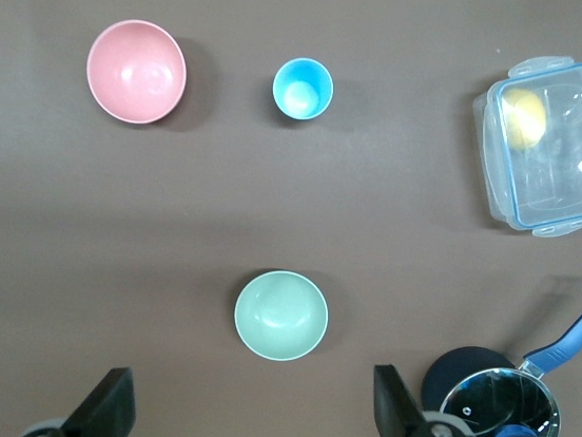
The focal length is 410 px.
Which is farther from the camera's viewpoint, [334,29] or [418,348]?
[418,348]

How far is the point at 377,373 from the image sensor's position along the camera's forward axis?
13.8cm

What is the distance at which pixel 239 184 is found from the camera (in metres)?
0.613

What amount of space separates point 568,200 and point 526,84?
172mm

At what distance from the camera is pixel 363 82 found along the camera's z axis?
0.596m

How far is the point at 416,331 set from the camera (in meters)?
0.639

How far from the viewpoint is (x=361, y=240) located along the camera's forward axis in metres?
0.623

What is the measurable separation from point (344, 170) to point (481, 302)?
29.5 centimetres

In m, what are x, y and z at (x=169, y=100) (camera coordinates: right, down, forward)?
(-0.175, -0.169, 0.582)

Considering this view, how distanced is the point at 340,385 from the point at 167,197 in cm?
40.2

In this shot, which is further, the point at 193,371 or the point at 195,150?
the point at 193,371

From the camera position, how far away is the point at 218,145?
0.607 metres

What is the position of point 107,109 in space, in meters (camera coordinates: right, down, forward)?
(-0.256, -0.152, 0.561)

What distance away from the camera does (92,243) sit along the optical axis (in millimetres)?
623

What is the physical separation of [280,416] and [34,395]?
1.333 ft

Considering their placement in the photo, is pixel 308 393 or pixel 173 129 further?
pixel 308 393

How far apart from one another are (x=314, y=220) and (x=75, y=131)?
384 millimetres

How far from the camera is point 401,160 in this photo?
0.609 m

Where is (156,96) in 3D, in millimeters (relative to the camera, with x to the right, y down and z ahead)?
(-195, -177, 588)

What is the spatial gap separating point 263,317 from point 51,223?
0.359m

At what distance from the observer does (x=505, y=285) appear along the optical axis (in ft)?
2.066
